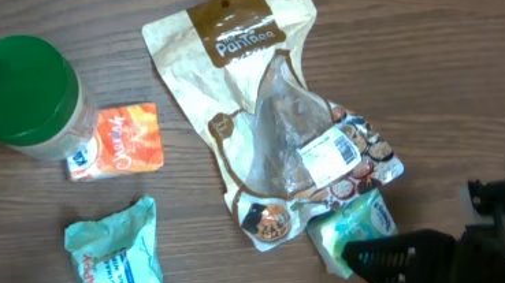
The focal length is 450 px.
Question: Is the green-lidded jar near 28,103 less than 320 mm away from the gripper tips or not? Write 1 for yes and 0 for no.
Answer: 1

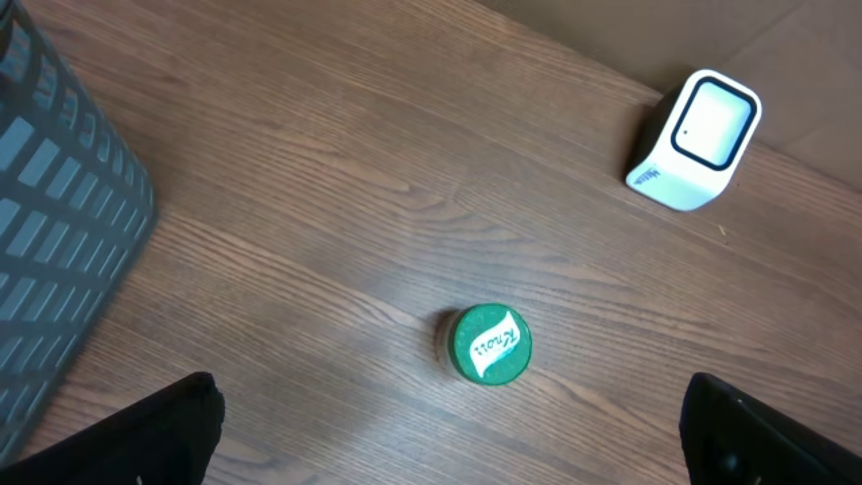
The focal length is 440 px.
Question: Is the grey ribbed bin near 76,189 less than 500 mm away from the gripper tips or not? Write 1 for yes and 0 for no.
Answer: 1

